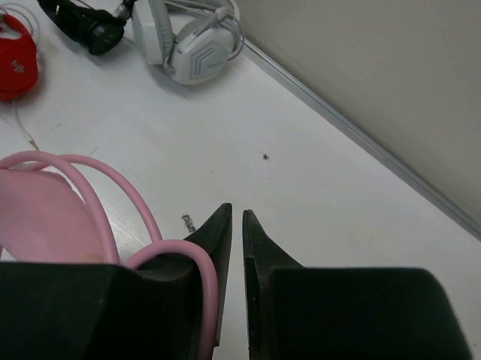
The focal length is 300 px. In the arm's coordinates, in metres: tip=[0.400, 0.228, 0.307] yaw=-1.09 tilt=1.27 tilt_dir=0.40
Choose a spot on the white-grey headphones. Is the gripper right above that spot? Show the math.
White-grey headphones: at (192, 55)
Spot straight below the gripper: (194, 268)
Error right in the picture ≈ -0.029 m
Error up in the picture ≈ 0.294 m
Picture right, in the arm's axes = (cos(yaw), sin(yaw)) = (cos(-1.09), sin(-1.09)) = (0.462, -0.887)
Picture up, in the arm's axes = (-sin(yaw), cos(yaw)) = (0.887, 0.462)
Move = error right * picture right + error up * picture up = -0.029 * (0.462, -0.887) + 0.294 * (0.887, 0.462) = (0.247, 0.162) m
Goal = tip + move = (0.400, 0.228) + (0.247, 0.162) = (0.647, 0.390) m
Distance to move = sqrt(0.247^2 + 0.162^2) = 0.295 m
Lined up (within 0.02 m)? 0.295 >= 0.02, so no
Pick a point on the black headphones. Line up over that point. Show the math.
Black headphones: at (95, 29)
Spot straight below the gripper: (194, 268)
Error right in the picture ≈ -0.172 m
Error up in the picture ≈ 0.325 m
Picture right, in the arm's axes = (cos(yaw), sin(yaw)) = (cos(-1.09), sin(-1.09)) = (0.462, -0.887)
Picture up, in the arm's axes = (-sin(yaw), cos(yaw)) = (0.887, 0.462)
Move = error right * picture right + error up * picture up = -0.172 * (0.462, -0.887) + 0.325 * (0.887, 0.462) = (0.209, 0.303) m
Goal = tip + move = (0.400, 0.228) + (0.209, 0.303) = (0.609, 0.531) m
Distance to move = sqrt(0.209^2 + 0.303^2) = 0.368 m
Lined up before the move (within 0.02 m)? 0.368 >= 0.02, so no
